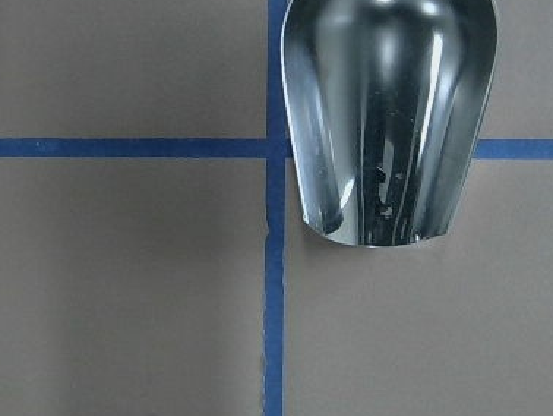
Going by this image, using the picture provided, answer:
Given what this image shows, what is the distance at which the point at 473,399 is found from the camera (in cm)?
35.4

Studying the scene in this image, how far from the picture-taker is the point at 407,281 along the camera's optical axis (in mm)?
352

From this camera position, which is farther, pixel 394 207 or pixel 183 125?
pixel 183 125

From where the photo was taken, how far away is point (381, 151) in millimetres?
322

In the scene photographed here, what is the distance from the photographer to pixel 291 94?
0.314m

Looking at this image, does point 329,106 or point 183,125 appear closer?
point 329,106

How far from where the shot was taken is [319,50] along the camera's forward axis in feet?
1.020

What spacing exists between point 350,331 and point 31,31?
23.1cm

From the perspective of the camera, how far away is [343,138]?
0.322 meters

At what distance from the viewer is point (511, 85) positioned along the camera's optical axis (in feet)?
1.132

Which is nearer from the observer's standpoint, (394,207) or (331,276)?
(394,207)

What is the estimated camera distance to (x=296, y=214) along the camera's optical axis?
352 millimetres

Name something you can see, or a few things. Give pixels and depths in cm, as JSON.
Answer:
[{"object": "metal scoop", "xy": [388, 88], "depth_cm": 31.3}]

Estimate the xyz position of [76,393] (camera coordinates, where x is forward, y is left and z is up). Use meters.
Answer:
(0.360, 0.105, -0.097)

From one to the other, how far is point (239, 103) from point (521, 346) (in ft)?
0.615

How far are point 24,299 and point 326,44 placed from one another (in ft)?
0.678

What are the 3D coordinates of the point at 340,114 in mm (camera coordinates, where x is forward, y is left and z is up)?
(319, -30, 44)

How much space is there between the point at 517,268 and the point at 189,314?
0.168m
